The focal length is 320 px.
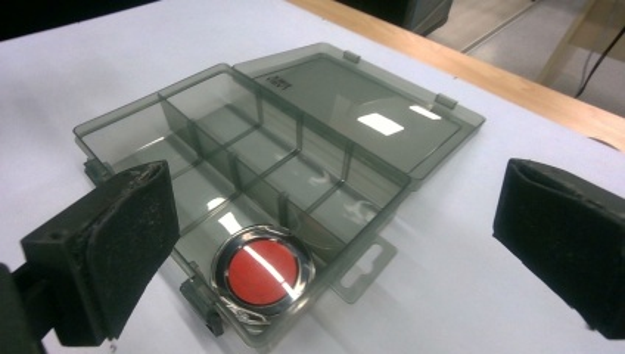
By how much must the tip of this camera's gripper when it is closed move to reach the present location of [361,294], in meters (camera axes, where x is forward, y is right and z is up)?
(0.082, 0.021, -0.065)

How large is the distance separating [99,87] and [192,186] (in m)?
0.183

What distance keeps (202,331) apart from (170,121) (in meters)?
0.168

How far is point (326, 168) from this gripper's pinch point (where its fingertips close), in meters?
0.145

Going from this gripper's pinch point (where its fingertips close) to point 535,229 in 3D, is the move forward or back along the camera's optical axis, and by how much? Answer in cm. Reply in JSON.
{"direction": "back", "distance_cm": 3.8}

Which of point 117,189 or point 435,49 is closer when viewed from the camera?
point 117,189

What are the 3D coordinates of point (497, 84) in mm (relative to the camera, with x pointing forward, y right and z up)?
(392, 228, 113)

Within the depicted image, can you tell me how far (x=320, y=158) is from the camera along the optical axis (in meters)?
0.260

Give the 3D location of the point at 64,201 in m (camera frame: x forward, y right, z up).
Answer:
(0.231, -0.180, -0.018)

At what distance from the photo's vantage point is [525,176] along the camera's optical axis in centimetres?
7.7

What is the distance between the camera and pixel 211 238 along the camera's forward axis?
8.44 inches

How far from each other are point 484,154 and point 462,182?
45 mm

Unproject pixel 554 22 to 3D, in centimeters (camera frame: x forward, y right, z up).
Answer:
(221.0, 168.9, 106.9)

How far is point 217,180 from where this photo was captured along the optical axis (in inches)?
9.69

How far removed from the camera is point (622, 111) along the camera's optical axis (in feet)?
4.584

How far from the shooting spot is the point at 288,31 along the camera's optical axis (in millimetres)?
423

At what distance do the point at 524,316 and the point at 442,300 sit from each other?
0.047 metres

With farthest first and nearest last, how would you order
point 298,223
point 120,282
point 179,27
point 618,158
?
point 179,27 > point 618,158 > point 298,223 > point 120,282

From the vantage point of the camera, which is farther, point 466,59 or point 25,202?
point 466,59

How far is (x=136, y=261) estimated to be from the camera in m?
0.069

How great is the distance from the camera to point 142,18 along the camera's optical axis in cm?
44.3

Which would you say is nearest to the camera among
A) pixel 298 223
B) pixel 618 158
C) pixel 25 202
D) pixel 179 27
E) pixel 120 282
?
pixel 120 282

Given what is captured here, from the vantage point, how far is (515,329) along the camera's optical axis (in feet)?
0.598

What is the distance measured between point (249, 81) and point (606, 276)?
0.259m

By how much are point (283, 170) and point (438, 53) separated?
0.316m

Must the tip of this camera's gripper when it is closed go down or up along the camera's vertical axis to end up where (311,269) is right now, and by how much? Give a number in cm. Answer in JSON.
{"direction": "down", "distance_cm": 5.0}

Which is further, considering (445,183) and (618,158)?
(618,158)
